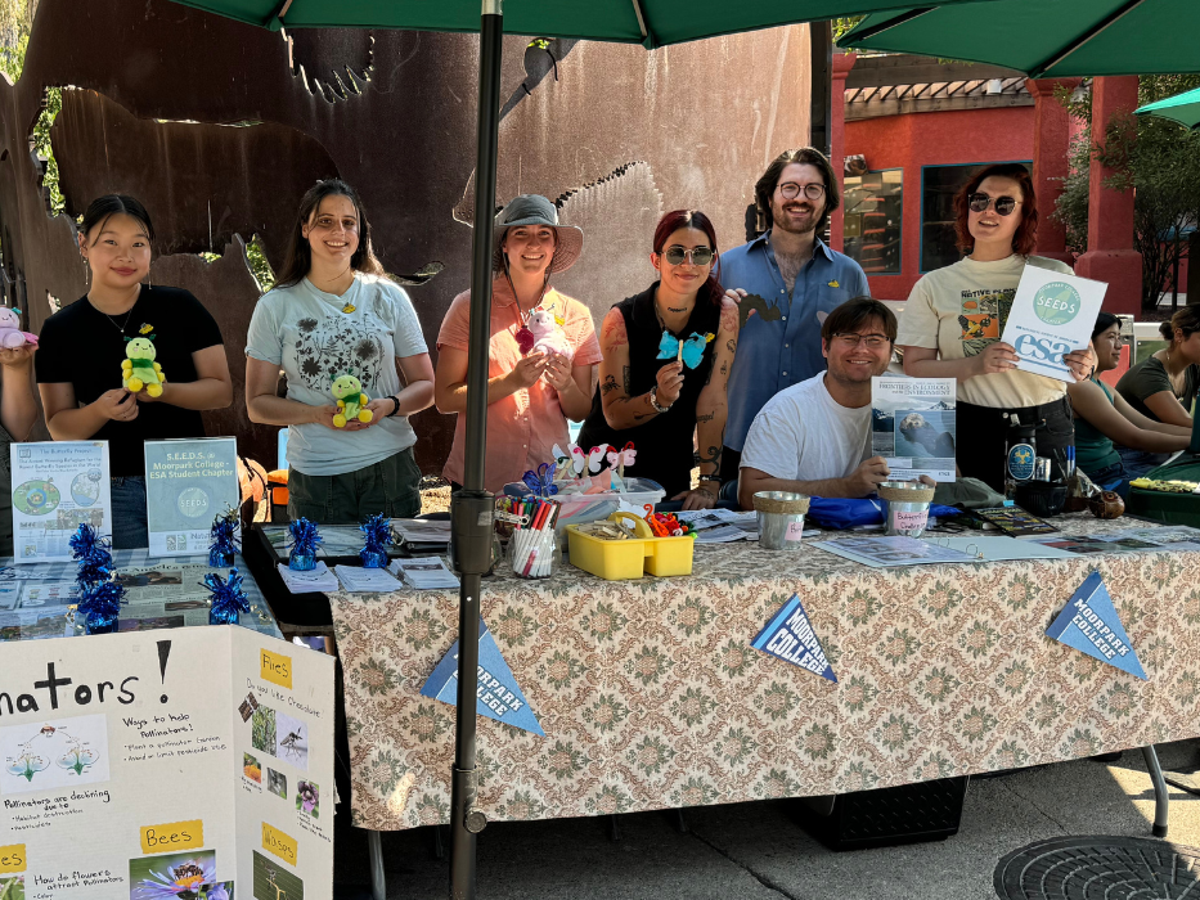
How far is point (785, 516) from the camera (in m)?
3.281
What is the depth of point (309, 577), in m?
2.881
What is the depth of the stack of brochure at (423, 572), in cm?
296.7
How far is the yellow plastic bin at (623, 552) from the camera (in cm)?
293.6
